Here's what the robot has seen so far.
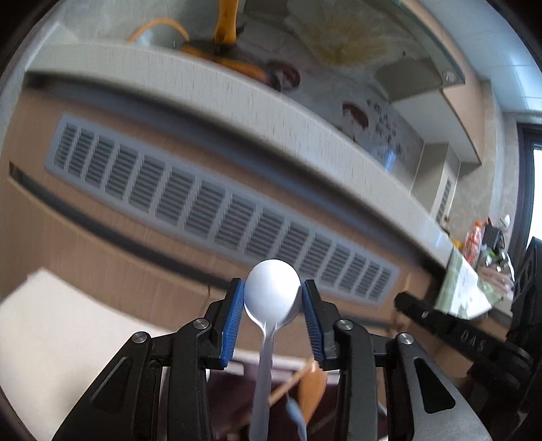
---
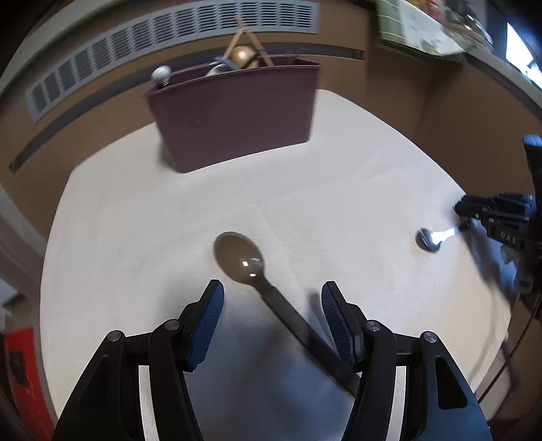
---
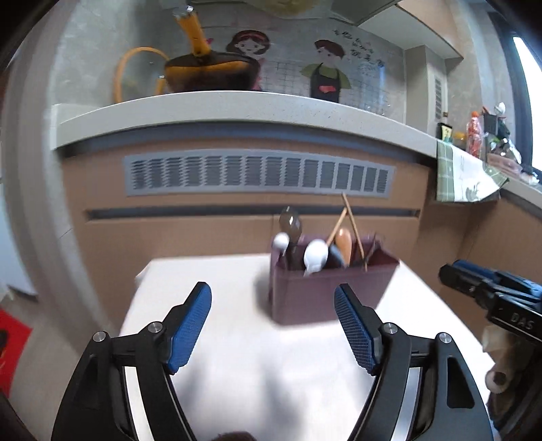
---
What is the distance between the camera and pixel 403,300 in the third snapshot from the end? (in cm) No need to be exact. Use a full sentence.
The distance between the lens and pixel 403,300 in the third snapshot from the end is 16 centimetres.

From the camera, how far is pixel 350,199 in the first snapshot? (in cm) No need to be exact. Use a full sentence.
Relative to the camera, pixel 350,199 in the first snapshot sits at a depth of 26 centimetres.

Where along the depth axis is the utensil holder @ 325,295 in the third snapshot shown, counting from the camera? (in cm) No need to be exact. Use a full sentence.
Relative to the camera, the utensil holder @ 325,295 in the third snapshot shown sits at a depth of 26 centimetres.

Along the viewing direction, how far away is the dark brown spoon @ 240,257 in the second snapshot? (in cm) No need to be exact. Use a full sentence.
The z-distance from the camera to the dark brown spoon @ 240,257 in the second snapshot is 14 centimetres.

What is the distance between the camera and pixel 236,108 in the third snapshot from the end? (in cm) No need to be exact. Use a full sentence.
The distance from the camera to pixel 236,108 in the third snapshot from the end is 18 centimetres.

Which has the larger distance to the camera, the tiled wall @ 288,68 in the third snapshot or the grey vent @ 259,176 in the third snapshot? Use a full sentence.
Between the tiled wall @ 288,68 in the third snapshot and the grey vent @ 259,176 in the third snapshot, the object deeper in the scene is the tiled wall.

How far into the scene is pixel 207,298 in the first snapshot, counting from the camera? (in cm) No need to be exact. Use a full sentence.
From the lens, pixel 207,298 in the first snapshot is about 24 centimetres away.

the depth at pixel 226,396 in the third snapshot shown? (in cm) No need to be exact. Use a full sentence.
The depth of pixel 226,396 in the third snapshot shown is 18 centimetres.

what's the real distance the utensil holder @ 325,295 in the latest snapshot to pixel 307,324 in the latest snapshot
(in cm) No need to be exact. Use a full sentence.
The utensil holder @ 325,295 in the latest snapshot and pixel 307,324 in the latest snapshot sit about 6 centimetres from each other.

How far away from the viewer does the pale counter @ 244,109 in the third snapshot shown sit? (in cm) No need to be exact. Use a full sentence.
From where the picture was taken, the pale counter @ 244,109 in the third snapshot shown is about 31 centimetres away.

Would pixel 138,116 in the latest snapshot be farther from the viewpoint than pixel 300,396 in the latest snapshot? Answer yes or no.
yes

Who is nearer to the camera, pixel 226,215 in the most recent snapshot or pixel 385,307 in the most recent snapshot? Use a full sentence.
Weighing pixel 226,215 in the most recent snapshot against pixel 385,307 in the most recent snapshot for camera distance, the nearer is pixel 385,307 in the most recent snapshot.

